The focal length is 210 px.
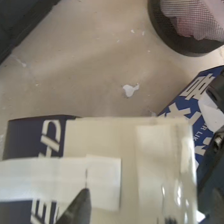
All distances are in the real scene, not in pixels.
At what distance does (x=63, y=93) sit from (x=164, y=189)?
10.40 inches

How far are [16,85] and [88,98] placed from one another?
3.94 inches

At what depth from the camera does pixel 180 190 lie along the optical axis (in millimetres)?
106

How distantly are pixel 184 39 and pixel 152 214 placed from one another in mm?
350

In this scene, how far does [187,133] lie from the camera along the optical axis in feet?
0.350

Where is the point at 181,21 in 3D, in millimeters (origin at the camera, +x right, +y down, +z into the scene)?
(124, -152, 354)

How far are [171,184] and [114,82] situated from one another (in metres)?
0.274

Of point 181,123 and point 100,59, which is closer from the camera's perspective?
point 181,123

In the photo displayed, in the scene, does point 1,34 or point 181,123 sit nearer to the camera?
point 181,123

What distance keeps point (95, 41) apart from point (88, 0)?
0.079 m

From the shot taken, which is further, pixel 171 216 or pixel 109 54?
pixel 109 54

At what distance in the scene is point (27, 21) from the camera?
306mm

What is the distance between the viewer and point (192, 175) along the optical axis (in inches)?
4.12

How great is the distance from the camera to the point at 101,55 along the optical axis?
372mm

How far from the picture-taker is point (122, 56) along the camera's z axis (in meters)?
0.381

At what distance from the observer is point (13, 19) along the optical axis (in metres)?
0.284

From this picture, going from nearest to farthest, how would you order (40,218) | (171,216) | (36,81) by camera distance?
(171,216)
(40,218)
(36,81)

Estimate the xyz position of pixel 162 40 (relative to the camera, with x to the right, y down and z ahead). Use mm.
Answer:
(100, -135, 408)

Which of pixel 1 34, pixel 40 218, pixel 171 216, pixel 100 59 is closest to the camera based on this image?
pixel 171 216

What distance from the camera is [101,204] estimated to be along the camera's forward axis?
12.8 cm

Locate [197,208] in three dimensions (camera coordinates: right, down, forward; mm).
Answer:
(45, 47, 112)

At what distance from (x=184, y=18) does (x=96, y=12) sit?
0.524ft

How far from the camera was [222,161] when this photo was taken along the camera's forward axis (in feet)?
0.344
